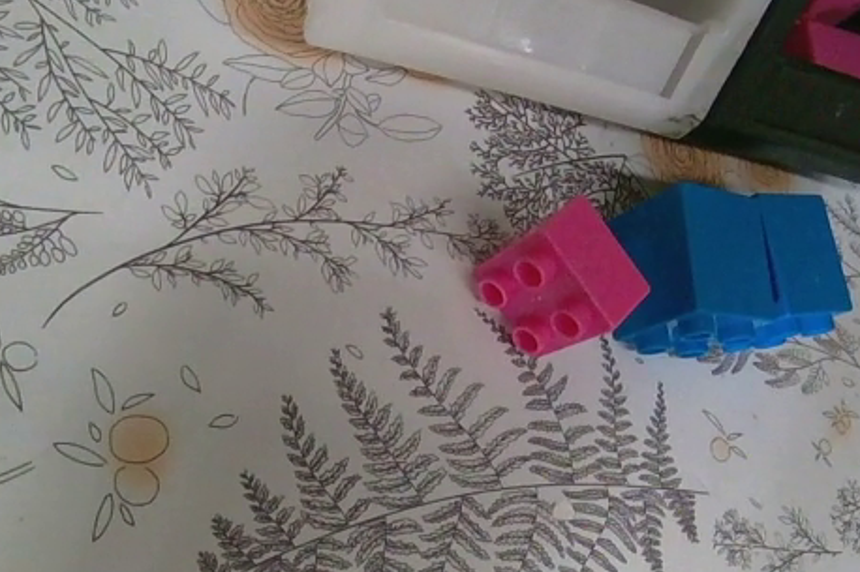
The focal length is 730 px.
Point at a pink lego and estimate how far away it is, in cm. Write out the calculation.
Location: (564, 282)
Edges: (508, 324), (618, 246)
Span in pixels = √((618 − 508)² + (324 − 246)²) = 135 px
Physical span ≈ 3.5 cm
Distance from the camera = focal length × physical span / span in pixels = 730 × 3.5 / 135 = 18.9 cm
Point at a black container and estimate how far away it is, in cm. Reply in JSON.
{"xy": [802, 117], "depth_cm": 21.9}
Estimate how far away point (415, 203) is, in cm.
20.3
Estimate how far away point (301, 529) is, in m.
0.172
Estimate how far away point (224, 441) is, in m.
0.169
